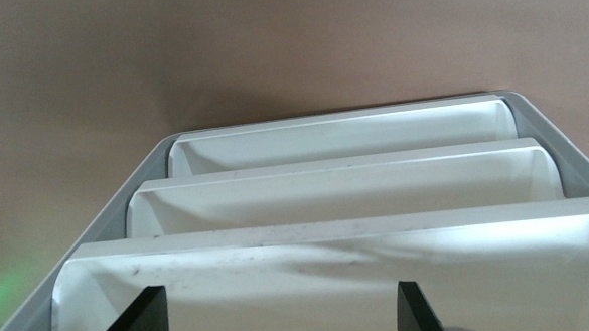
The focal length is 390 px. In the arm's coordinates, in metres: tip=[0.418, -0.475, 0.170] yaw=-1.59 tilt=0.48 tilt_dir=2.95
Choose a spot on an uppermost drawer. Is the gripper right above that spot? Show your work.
Uppermost drawer: pixel (335, 267)
Going straight down, the gripper lands at: (289, 262)
Offset right in the picture ≈ 0.021 m
Offset up in the picture ≈ -0.002 m
Picture right, in the arm's axes = (cos(yaw), sin(yaw)) = (cos(-1.59), sin(-1.59)) = (-0.019, -1.000)
Picture up, in the arm's axes = (-sin(yaw), cos(yaw)) = (1.000, -0.019)
Move = offset right × picture right + offset up × picture up = 0.021 × (-0.019, -1.000) + (-0.002) × (1.000, -0.019) = (-0.002, -0.021) m
Target = tip + move = (0.418, -0.475) + (-0.002, -0.021) = (0.416, -0.496) m
Distance to move = √((-0.002)² + (-0.021)²) = 0.021 m
Lined up (within 0.02 m)? 0.021 ≥ 0.02, so no
